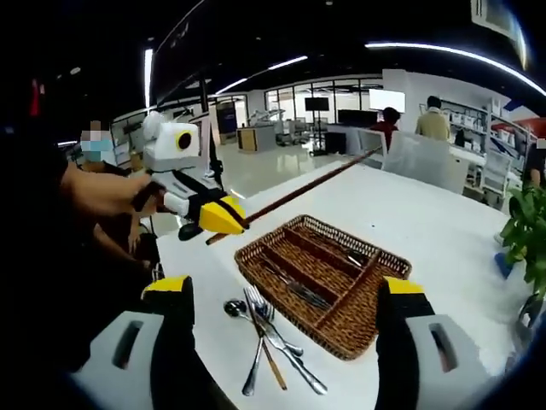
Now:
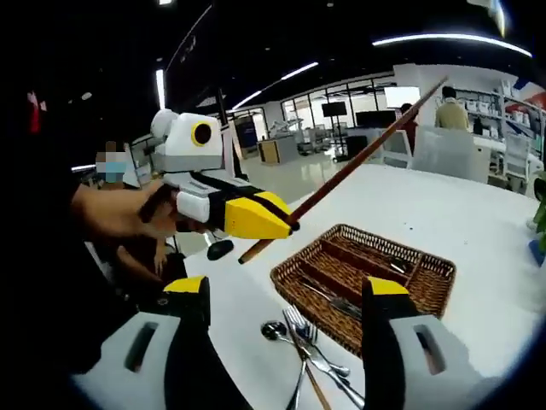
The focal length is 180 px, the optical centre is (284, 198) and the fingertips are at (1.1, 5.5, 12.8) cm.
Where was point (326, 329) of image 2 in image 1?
[282, 309]
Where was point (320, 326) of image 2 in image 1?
[277, 306]
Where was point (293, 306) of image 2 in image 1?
[254, 286]
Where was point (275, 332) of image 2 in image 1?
[236, 309]
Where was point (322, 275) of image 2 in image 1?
[282, 260]
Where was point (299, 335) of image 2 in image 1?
[258, 313]
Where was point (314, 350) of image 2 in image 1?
[270, 328]
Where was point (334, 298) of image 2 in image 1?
[292, 282]
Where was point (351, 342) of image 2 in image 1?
[305, 324]
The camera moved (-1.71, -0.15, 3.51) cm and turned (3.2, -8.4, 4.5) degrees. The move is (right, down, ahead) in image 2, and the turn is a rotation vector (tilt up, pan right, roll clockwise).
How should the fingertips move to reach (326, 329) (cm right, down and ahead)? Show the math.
In image 1: (282, 309)
Lens distortion: too large to triangulate
Estimated depth ≈ 24.3 cm
Right of the camera ≈ 7.2 cm
Down from the camera ≈ 22.4 cm
From the fingertips = (right, down, depth) - fingertips = (7.2, 22.4, 24.3) - (1.1, 5.5, 12.8) = (6.1, 16.9, 11.5) cm
Would closing now pinch that exact spot? no
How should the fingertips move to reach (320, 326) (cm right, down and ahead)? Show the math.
In image 1: (277, 306)
Lens distortion: too large to triangulate
Estimated depth ≈ 25.7 cm
Right of the camera ≈ 6.5 cm
Down from the camera ≈ 22.8 cm
From the fingertips = (right, down, depth) - fingertips = (6.5, 22.8, 25.7) - (1.1, 5.5, 12.8) = (5.4, 17.3, 12.9) cm
Would closing now pinch that exact spot? no
